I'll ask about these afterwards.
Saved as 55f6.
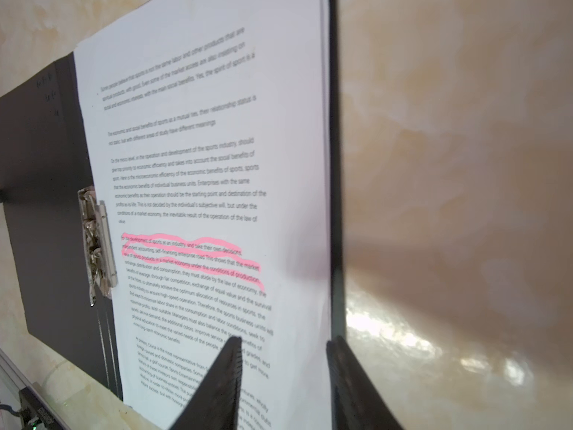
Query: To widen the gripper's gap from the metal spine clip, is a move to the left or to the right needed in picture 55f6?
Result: right
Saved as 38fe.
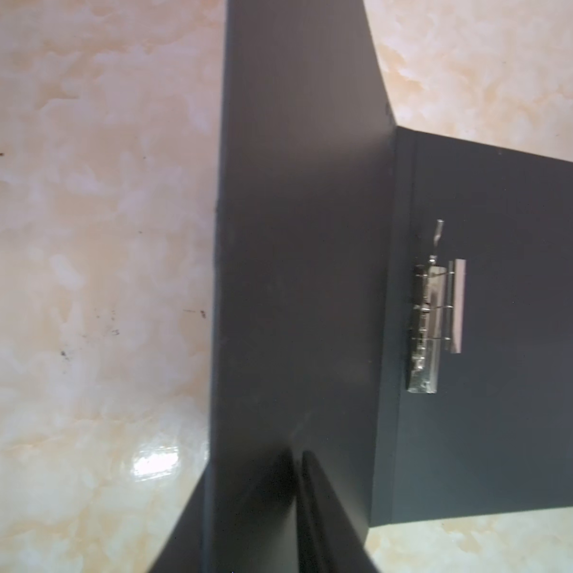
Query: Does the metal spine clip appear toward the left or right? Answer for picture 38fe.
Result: right
